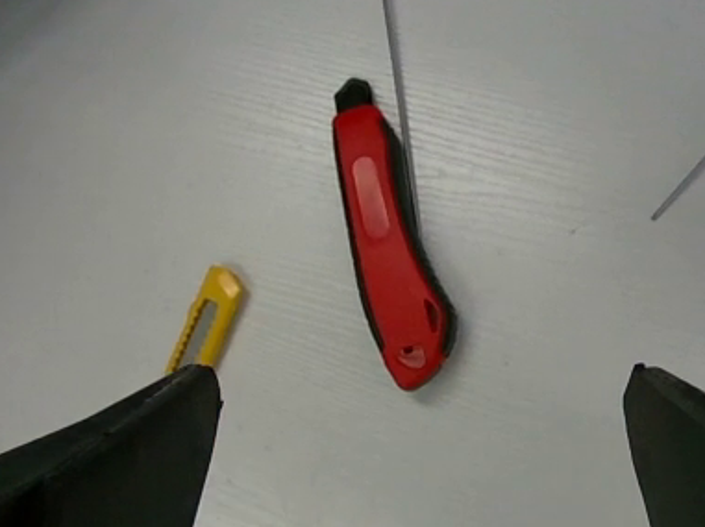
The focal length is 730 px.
Q1. Which of the two gets the larger horizontal pixel coordinate, the yellow knife at (x=206, y=317) or the red knife at (x=389, y=256)?
A1. The red knife.

Q2. If the yellow knife at (x=206, y=317) gets towed away from the middle of the image, which side goes first, right or left?
A2. Left.

